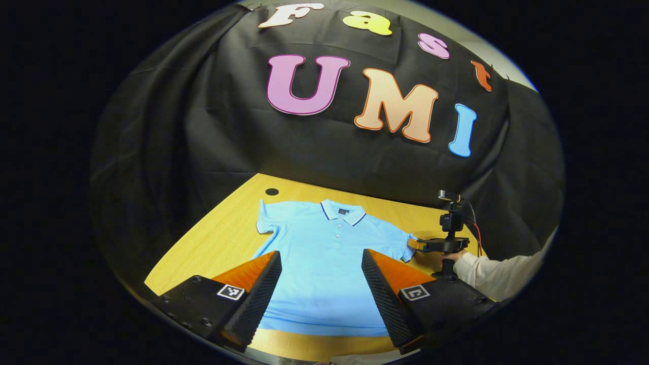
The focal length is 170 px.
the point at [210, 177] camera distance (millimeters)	667
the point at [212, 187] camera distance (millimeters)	695
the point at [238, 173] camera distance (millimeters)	681
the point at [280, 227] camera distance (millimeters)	439
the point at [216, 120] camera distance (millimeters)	554
